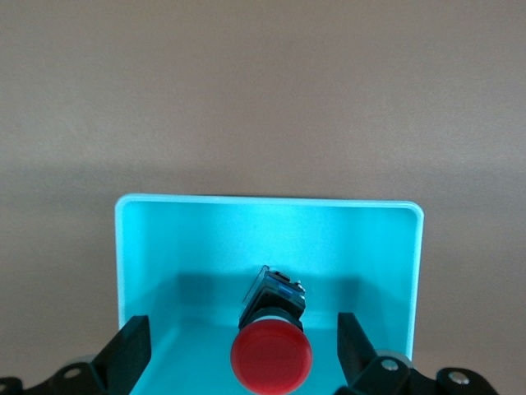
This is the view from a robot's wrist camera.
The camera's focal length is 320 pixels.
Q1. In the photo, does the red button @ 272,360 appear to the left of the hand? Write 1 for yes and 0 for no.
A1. 0

